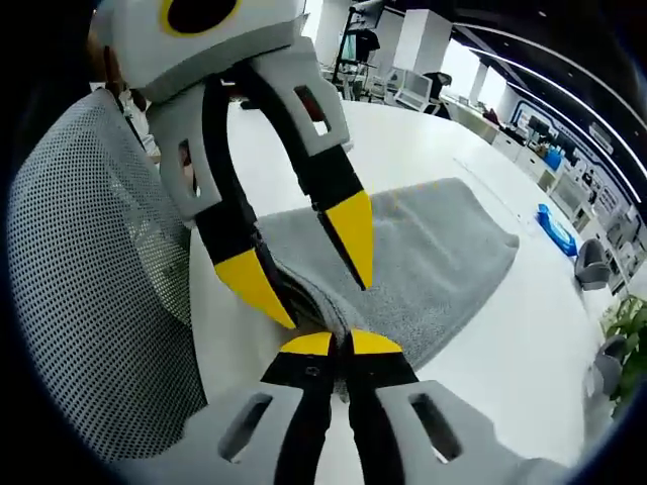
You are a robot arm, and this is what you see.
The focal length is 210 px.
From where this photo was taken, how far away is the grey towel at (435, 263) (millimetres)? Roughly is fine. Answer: 218 millimetres
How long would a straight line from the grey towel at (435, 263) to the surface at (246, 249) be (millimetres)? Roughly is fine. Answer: 200 millimetres
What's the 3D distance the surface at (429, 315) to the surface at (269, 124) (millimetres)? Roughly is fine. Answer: 475 millimetres
